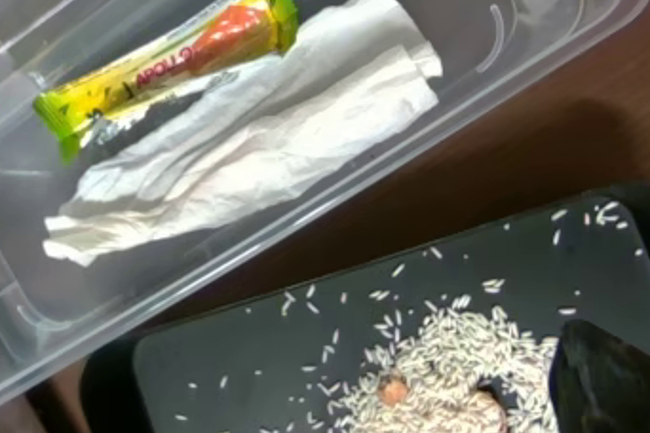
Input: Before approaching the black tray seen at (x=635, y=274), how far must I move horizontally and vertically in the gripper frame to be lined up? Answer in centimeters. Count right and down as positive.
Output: +17.3, +9.1
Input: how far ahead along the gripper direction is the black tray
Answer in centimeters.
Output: 15.0
